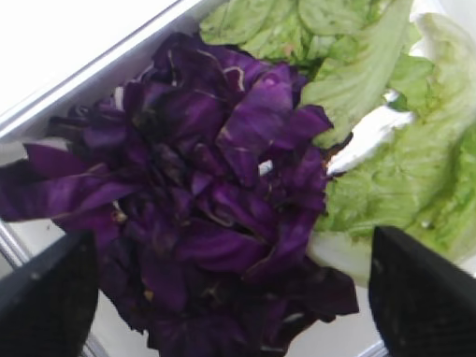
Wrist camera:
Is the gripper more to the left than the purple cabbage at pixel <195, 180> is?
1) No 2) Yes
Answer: 1
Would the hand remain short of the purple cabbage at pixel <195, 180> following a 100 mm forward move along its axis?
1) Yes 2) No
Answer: 2
